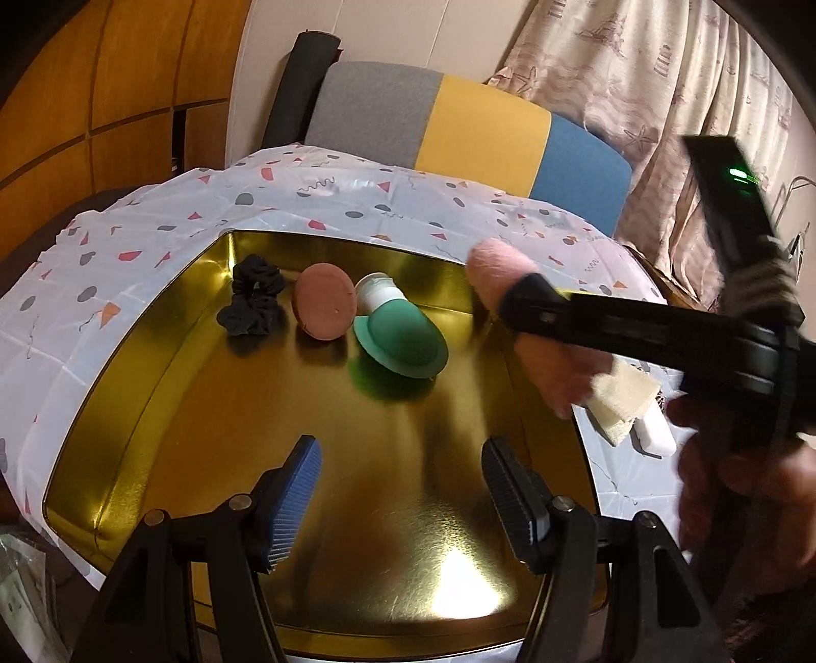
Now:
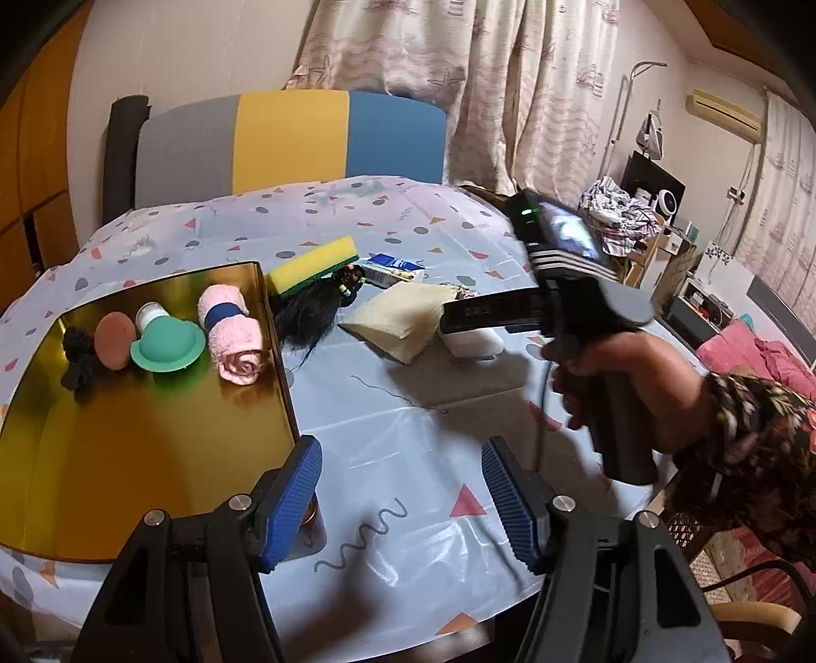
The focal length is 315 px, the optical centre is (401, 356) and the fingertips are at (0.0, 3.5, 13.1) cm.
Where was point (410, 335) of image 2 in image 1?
[630, 420]
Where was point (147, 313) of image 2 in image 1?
[380, 287]
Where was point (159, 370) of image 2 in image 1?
[392, 368]
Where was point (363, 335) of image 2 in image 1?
[588, 404]
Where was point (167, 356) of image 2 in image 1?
[405, 354]
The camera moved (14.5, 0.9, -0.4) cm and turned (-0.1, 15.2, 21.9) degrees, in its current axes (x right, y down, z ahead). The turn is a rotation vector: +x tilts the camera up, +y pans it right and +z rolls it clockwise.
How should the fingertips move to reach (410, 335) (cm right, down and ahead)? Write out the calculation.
Same point in image 1: (630, 420)
Lens distortion: too large to triangulate
Estimated depth ≈ 28.8 cm
Right of the camera = (x - centre x) × depth / focal length = (410 - 401) × 28.8 / 315 = 0.8 cm
Down from the camera = (y - centre y) × depth / focal length = (335 - 356) × 28.8 / 315 = -1.9 cm
Offset = (right, down, depth) - fingertips = (0.8, -1.9, 28.8) - (0.0, 3.5, 13.1) = (0.8, -5.4, 15.7) cm
Between the fingers? no
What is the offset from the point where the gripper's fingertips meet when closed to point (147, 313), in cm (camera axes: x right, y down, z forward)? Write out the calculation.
Same point in image 1: (380, 287)
Lens distortion: too large to triangulate
Estimated depth ≈ 22.4 cm
Right of the camera ≈ -24.1 cm
Down from the camera ≈ -4.1 cm
Offset = (right, down, depth) - fingertips = (-24.1, -4.1, 22.4) - (0.0, 3.5, 13.1) = (-24.1, -7.6, 9.3) cm
Between the fingers? no
